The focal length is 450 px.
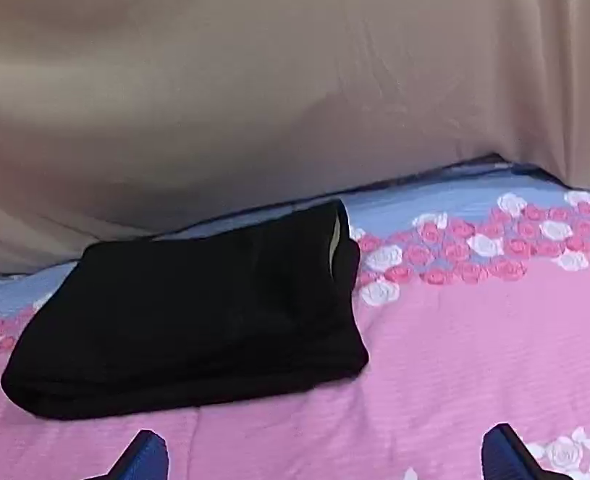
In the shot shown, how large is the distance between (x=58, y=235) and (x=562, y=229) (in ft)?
1.982

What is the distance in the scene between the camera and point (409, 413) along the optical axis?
0.842ft

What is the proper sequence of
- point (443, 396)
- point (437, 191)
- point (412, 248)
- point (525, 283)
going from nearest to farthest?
1. point (443, 396)
2. point (525, 283)
3. point (412, 248)
4. point (437, 191)

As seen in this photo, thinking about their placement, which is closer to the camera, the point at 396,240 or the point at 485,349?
the point at 485,349

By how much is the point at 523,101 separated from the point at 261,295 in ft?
1.121

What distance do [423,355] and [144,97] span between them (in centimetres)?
33.1

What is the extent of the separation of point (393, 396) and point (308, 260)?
0.112m

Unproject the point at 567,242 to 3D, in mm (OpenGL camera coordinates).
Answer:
(268, 6, -383)

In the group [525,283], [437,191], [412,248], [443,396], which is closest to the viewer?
[443,396]

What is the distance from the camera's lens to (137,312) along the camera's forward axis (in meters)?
0.343

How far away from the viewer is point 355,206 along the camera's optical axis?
19.99 inches

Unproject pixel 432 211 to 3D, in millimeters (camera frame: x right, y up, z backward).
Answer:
(148, 34, -470)

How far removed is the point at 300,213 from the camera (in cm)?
39.6

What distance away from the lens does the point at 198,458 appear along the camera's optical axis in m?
0.259

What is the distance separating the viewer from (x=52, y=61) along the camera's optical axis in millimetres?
363

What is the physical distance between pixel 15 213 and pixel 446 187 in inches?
21.46

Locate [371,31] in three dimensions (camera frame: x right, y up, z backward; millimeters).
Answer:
(64, 192, -371)

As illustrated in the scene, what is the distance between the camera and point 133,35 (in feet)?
1.175

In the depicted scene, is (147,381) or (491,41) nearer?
(147,381)

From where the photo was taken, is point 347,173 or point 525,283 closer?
point 525,283

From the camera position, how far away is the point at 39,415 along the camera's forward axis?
0.316 meters

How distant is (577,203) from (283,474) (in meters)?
0.424

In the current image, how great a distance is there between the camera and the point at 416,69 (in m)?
0.395
